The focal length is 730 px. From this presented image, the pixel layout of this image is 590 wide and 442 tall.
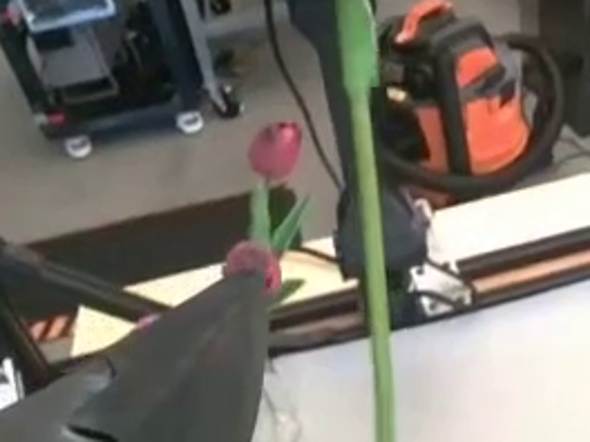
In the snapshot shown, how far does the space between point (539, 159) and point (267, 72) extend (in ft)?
4.599

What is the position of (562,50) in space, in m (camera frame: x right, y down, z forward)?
(0.891, -0.569, 2.300)

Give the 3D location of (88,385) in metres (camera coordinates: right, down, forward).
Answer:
(-0.019, 0.015, 0.071)

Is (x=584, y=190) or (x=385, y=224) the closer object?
(x=385, y=224)

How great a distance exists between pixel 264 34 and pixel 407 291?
2.472 metres

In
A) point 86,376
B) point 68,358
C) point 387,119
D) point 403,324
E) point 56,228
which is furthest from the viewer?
point 56,228

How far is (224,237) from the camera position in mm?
2286

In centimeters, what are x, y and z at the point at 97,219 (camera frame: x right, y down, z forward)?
(-65.5, -0.8, 251.8)

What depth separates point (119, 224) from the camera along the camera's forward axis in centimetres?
246.8

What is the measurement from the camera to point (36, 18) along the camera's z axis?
2547mm

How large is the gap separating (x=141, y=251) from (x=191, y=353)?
2.300 meters

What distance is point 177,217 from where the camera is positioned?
2.430 meters

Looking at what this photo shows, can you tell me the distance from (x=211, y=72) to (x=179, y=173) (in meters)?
0.455

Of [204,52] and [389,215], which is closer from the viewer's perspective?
[389,215]

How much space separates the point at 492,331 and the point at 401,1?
295.7 cm

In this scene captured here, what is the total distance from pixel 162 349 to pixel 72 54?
9.404ft

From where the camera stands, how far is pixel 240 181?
8.255 feet

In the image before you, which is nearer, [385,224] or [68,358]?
[385,224]

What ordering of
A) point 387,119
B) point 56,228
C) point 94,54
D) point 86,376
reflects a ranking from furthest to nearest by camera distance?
point 94,54 → point 56,228 → point 387,119 → point 86,376

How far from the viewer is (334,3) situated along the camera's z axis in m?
0.153

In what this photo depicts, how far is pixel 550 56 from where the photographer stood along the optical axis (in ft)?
7.250

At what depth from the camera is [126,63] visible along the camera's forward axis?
2876mm

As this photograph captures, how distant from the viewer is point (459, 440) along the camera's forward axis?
646mm
